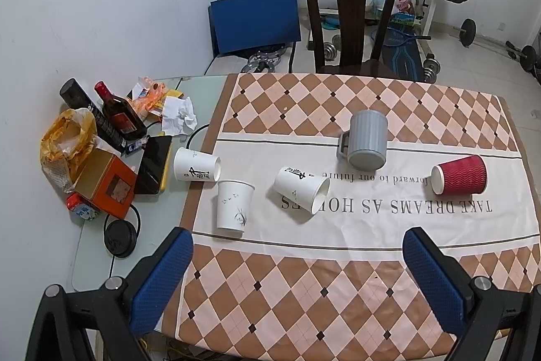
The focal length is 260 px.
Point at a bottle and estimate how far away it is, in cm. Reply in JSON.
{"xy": [118, 109], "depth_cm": 51.1}
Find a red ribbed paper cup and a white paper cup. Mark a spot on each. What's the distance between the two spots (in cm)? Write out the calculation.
Red ribbed paper cup: pixel (463, 175), depth ~ 43.1 cm
White paper cup: pixel (307, 190), depth ~ 44.2 cm
Difference in the image plane ~ 31.8 cm
Depth difference = 44.2 - 43.1 = 1.1 cm
Total distance = sqrt(difference in the image plane**2 + depth difference**2) = sqrt(31.8**2 + 1.1**2) = 31.8 cm
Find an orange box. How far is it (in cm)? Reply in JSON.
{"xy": [106, 182], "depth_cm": 42.0}
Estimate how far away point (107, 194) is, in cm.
42.7
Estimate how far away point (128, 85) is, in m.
0.625
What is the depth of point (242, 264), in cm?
43.4
